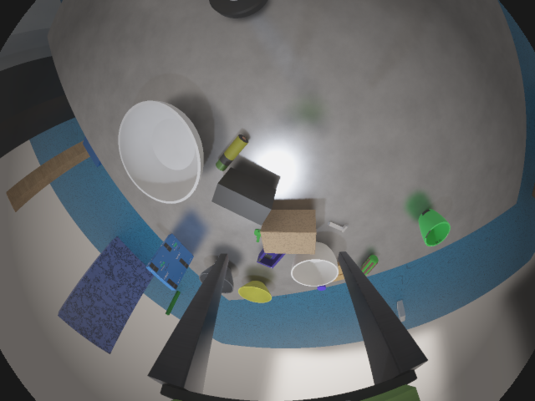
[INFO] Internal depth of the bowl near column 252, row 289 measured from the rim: 3.6 centimeters
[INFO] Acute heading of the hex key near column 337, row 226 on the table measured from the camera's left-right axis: 21 degrees
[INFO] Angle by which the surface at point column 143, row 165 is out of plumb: 37 degrees
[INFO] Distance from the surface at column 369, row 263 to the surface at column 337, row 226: 14.1 centimeters
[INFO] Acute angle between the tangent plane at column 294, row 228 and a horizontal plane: 88 degrees
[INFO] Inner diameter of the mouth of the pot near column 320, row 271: 9.5 centimeters
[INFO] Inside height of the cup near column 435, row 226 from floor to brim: 5.4 centimeters
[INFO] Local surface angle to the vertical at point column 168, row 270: 0 degrees
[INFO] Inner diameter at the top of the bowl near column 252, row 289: 9.6 centimeters
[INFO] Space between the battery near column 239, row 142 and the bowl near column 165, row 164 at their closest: 2.3 centimeters
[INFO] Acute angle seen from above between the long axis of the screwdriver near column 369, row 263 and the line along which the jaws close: 79 degrees
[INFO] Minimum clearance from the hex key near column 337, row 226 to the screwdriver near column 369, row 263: 11.0 centimeters
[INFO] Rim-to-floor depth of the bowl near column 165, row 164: 5.8 centimeters
